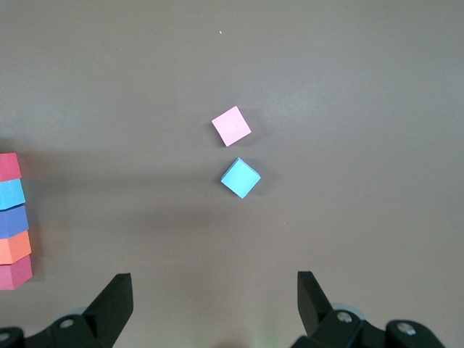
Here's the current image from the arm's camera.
For alignment with the blue block at pixel (241, 177), would you move the gripper left or right?
right

Figure out the distance from the fingertips to the pink block at pixel (230, 125). [inches] No need to be exact.
17

What is the forward (approach-axis) distance from the jaw tips to the blue block at pixel (241, 177)? [inches] No need to be exact.
17

